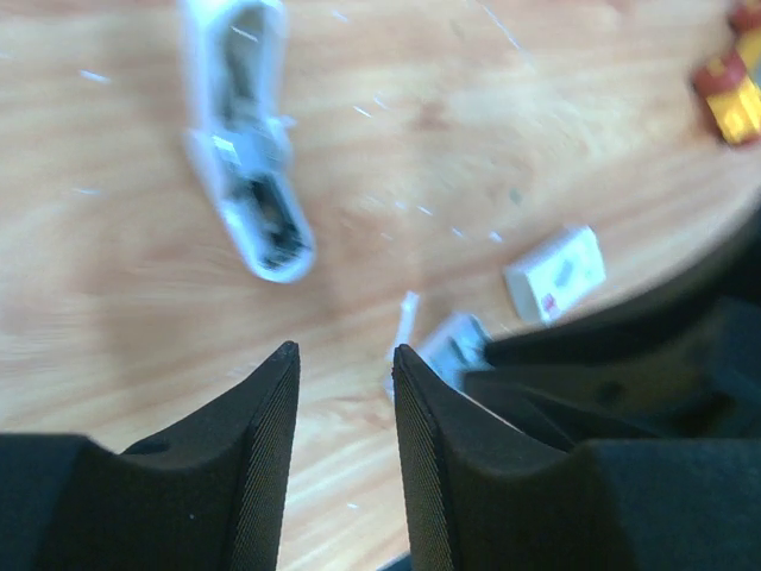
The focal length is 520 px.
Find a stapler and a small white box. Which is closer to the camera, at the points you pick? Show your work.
Stapler: at (238, 145), depth: about 18.0 cm
Small white box: at (557, 274), depth: about 26.6 cm
Compare the depths: 18.0 < 26.6
Closer to the camera: stapler
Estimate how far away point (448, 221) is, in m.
0.25
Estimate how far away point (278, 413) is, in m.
0.10
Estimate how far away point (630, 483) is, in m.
0.03
